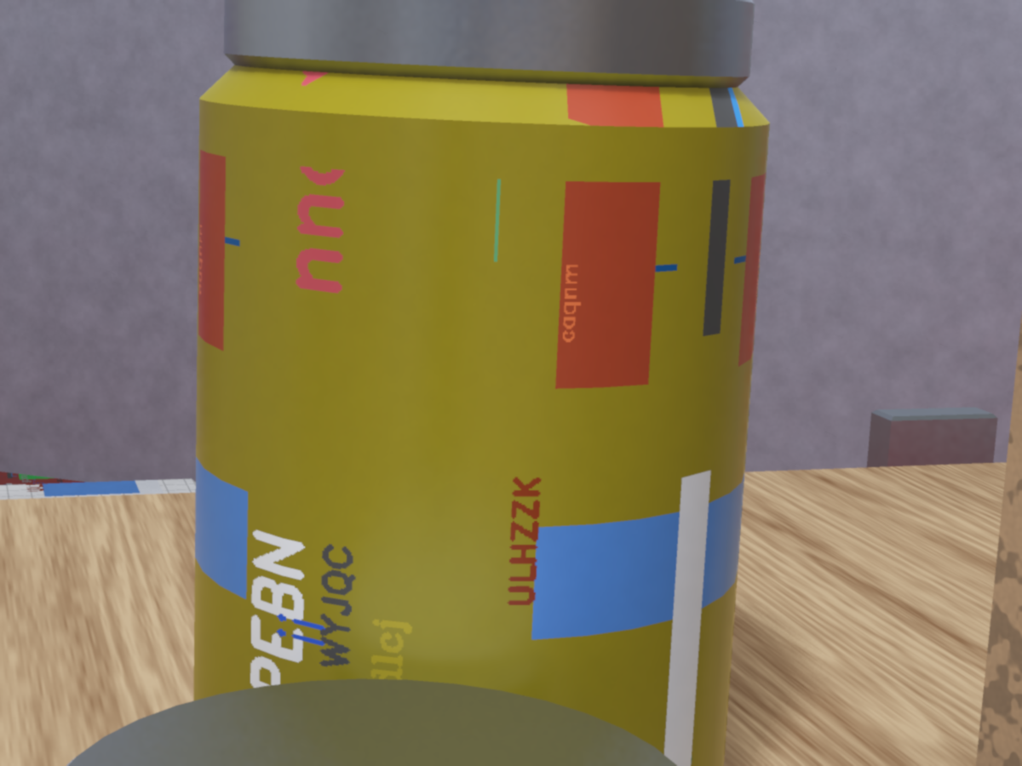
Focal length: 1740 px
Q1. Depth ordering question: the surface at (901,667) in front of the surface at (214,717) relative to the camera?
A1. no

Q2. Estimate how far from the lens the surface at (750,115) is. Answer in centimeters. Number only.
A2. 26.0

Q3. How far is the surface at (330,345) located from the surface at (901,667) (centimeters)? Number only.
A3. 17.0

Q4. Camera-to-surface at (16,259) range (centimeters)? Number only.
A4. 373.8

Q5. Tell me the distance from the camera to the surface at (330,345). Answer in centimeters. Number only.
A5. 24.3

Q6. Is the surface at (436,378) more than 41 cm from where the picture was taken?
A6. no

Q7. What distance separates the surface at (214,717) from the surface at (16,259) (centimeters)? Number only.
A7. 366.9

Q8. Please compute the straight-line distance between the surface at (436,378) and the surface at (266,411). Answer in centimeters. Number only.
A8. 2.8

